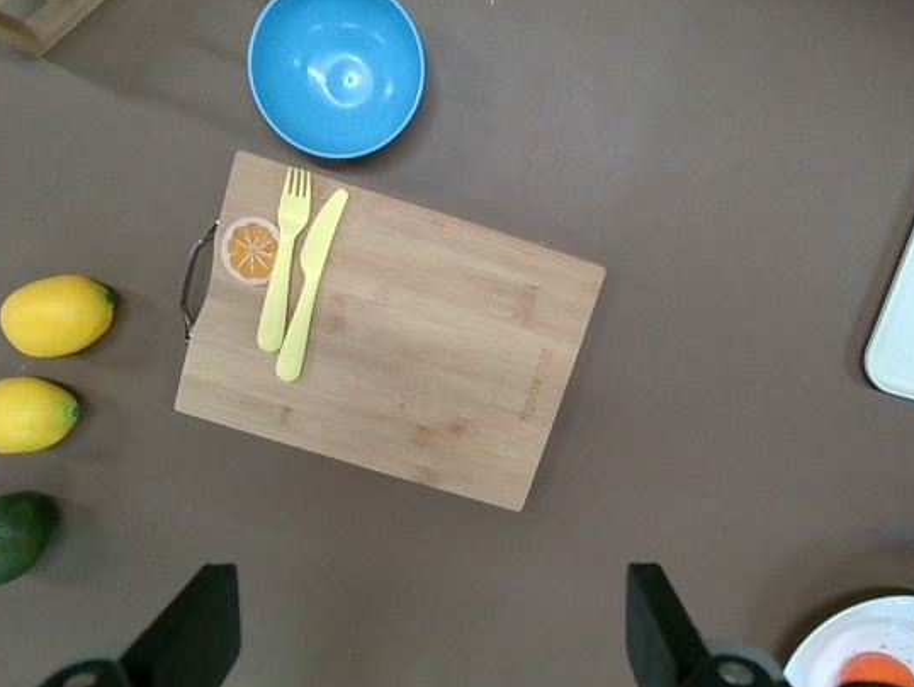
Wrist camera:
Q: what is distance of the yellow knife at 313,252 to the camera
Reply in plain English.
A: The estimated depth of the yellow knife at 313,252 from the camera is 0.562m.
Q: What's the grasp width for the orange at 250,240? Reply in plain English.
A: To fit around the orange at 250,240, the fingers should spread 0.045m.
